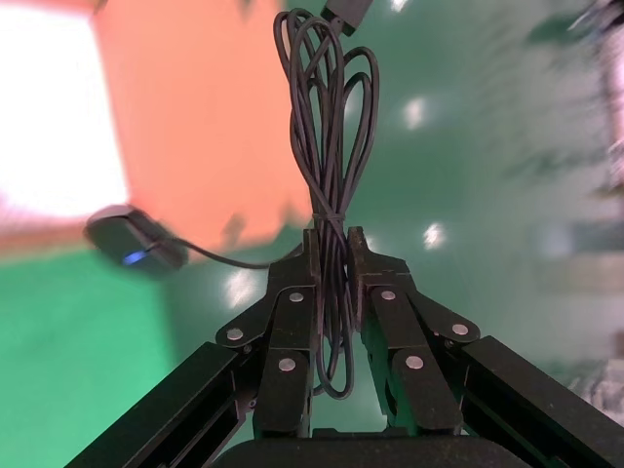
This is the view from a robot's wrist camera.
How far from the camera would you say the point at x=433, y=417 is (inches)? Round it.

3 in

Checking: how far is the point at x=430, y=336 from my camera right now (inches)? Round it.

4 in

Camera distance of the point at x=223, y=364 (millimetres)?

91 mm

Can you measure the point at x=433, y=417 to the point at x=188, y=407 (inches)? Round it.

2 in

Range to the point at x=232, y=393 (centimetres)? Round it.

9 cm

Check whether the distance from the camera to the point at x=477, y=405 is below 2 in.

no

